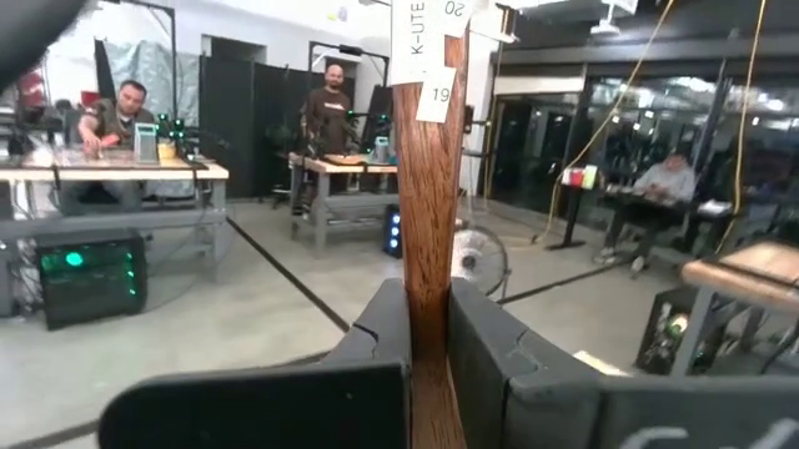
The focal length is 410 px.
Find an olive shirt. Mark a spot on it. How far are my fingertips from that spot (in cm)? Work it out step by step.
Where the fingertips would meet: pixel (439, 299), depth ≈ 11.0 cm
Olive shirt: pixel (328, 107), depth ≈ 354.8 cm
Forward = object depth - fingertip depth = 354.8 - 11.0 = 343.8 cm
Right of the fingertips ≈ -65.2 cm
Down from the fingertips ≈ -107.9 cm
Distance = √(forward² + right² + down²) = √(343.8² + (-65.2)² + (-107.9)²) = 366.2 cm
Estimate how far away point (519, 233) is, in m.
5.036
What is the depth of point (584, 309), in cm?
316.0
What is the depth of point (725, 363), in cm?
222.0
